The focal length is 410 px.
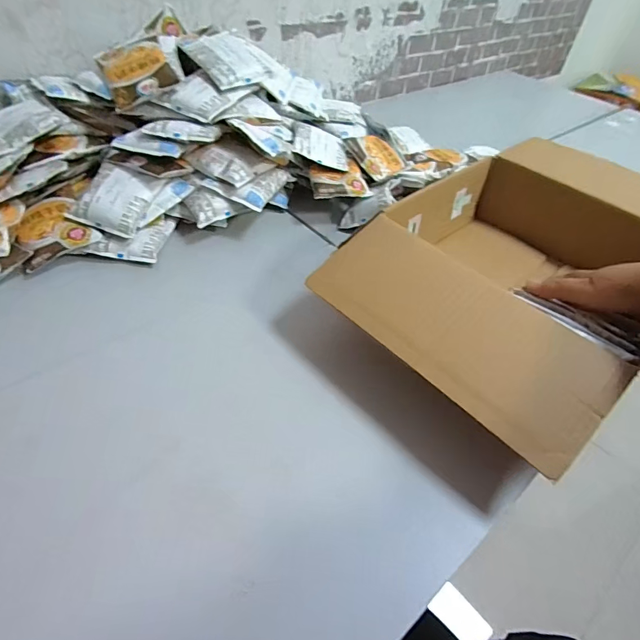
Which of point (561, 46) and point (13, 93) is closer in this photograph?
point (13, 93)

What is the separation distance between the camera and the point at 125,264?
0.56 metres

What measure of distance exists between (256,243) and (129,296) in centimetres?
19.5

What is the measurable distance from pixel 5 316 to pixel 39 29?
423mm

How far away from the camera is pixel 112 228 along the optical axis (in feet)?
1.84

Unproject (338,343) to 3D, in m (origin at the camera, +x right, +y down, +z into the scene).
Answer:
(0.023, 0.028, 0.488)

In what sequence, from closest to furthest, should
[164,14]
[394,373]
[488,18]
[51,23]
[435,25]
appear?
1. [394,373]
2. [51,23]
3. [164,14]
4. [435,25]
5. [488,18]

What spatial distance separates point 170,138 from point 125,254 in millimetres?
170

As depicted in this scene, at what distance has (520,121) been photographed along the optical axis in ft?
3.82

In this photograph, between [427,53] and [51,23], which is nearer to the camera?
[51,23]

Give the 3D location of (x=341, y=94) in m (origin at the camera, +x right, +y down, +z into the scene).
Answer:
(0.053, -0.561, 1.009)

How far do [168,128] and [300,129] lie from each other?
0.21 metres

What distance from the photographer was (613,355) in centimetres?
36.9

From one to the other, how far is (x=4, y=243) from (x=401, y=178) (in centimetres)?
55.8

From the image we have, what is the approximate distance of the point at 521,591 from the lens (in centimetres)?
49.2

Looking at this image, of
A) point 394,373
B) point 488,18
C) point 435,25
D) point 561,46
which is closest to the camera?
point 394,373

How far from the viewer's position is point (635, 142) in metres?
1.03

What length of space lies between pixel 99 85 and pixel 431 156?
1.959ft

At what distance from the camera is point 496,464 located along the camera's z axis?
0.41 meters

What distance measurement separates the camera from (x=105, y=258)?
0.57 meters

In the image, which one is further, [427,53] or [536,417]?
[427,53]

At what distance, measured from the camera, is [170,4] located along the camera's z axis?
2.163ft

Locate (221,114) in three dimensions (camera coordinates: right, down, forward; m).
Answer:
(-0.139, -0.289, 0.570)
